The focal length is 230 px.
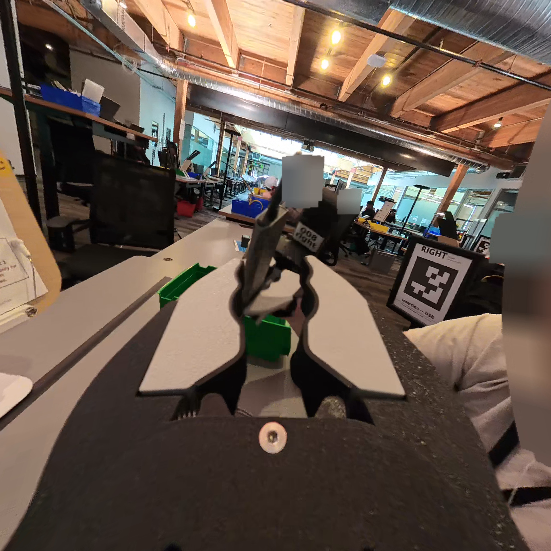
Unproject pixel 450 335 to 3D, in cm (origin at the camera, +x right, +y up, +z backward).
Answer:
(31.2, -10.7, -41.3)

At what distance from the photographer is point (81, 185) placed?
2.320 metres

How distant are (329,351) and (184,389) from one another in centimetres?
4.3

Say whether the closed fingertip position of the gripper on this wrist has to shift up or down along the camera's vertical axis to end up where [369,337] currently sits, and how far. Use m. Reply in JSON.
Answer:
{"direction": "down", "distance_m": 0.030}

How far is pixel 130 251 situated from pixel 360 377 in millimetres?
1720

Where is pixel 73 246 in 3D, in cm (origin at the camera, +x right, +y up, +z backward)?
(-115.9, 16.4, -132.7)

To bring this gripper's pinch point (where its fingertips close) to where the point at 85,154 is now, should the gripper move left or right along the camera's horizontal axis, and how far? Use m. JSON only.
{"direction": "left", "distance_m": 1.936}

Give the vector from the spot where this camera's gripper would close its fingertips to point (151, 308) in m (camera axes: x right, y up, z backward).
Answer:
(-0.309, -0.091, -0.434)

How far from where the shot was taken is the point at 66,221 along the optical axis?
119.4 centimetres

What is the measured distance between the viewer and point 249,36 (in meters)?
4.394

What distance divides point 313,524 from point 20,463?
1.330 feet

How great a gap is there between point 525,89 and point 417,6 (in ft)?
11.185

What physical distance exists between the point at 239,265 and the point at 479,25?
312.1 centimetres

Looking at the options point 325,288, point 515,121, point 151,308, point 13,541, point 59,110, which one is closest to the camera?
point 13,541

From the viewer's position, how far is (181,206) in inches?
180.03

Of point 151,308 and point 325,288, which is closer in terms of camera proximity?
point 325,288

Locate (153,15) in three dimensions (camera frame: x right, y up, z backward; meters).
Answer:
(-2.062, 4.410, -3.923)

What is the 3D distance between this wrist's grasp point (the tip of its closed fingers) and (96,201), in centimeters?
171.0

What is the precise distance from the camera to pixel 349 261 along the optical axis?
4.719 m

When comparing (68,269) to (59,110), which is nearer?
(68,269)

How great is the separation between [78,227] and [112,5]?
346.2cm

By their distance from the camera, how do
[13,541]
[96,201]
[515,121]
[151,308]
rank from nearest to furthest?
[13,541] < [151,308] < [96,201] < [515,121]

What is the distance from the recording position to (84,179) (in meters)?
2.428

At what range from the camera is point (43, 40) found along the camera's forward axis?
495.1 cm

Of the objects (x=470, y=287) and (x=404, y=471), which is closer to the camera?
(x=404, y=471)

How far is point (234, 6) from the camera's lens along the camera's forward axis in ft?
12.172

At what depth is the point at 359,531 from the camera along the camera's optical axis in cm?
3.8
